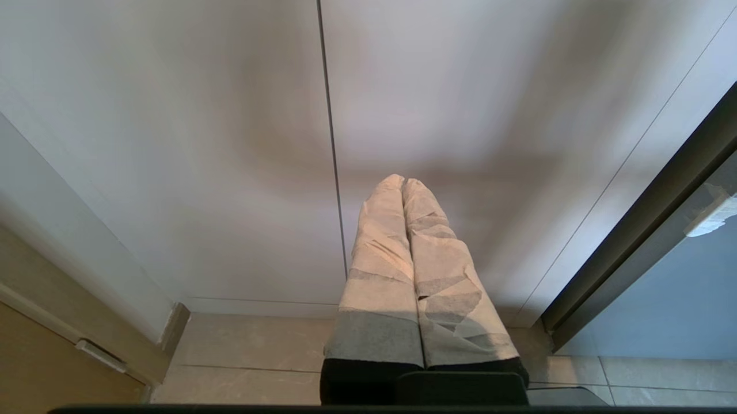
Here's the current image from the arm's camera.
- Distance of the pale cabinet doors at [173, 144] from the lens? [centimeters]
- 55.2 cm.
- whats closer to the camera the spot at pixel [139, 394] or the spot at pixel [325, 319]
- The spot at pixel [139, 394].
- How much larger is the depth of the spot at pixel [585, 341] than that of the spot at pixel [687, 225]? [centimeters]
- 38.4 cm.
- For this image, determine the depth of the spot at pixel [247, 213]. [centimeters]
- 68.1 cm.
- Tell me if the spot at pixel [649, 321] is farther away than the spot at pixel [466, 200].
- Yes.
